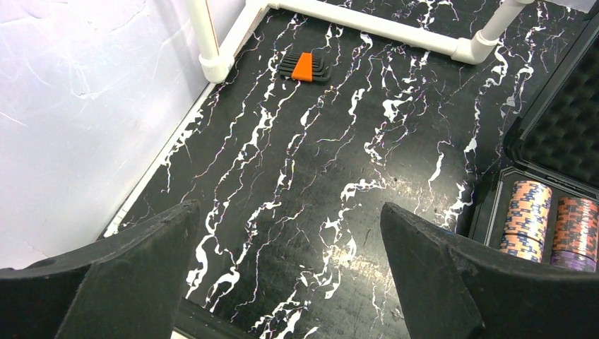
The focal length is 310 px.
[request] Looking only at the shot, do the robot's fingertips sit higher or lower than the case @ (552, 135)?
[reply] Lower
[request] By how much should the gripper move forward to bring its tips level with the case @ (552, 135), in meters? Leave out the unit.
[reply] 0.179
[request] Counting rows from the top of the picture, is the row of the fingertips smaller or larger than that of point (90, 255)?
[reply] Smaller
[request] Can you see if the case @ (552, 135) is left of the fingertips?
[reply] No
